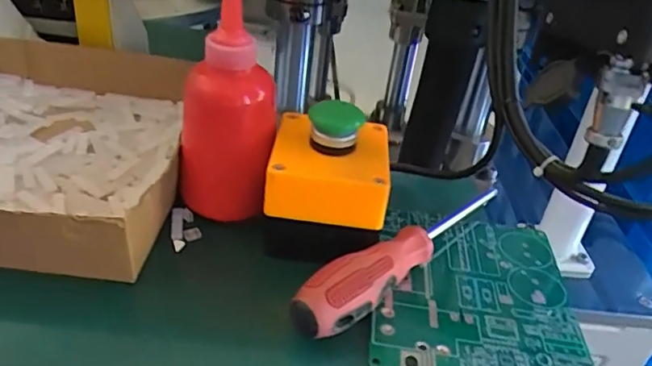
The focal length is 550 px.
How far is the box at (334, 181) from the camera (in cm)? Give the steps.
Edge pixels: (326, 100), (326, 262)
Real span across the line of sight ≈ 10.0 cm
Span in the image = 262 - 100 = 162 px
Depth = focal length * real span / span in the image = 550 * 10.0 / 162 = 34.0 cm
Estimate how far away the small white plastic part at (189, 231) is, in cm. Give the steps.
Edge pixels: (179, 207), (179, 252)
Real span across the line of sight ≈ 2.9 cm
Span in the image = 252 - 207 = 45 px
Depth = focal length * real span / span in the image = 550 * 2.9 / 45 = 35.4 cm
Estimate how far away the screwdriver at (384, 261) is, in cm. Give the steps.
Edge pixels: (295, 326), (496, 188)
Real span across the line of sight ≈ 15.0 cm
Span in the image = sqrt((496 - 295)^2 + (326 - 188)^2) = 244 px
Depth = focal length * real span / span in the image = 550 * 15.0 / 244 = 33.8 cm
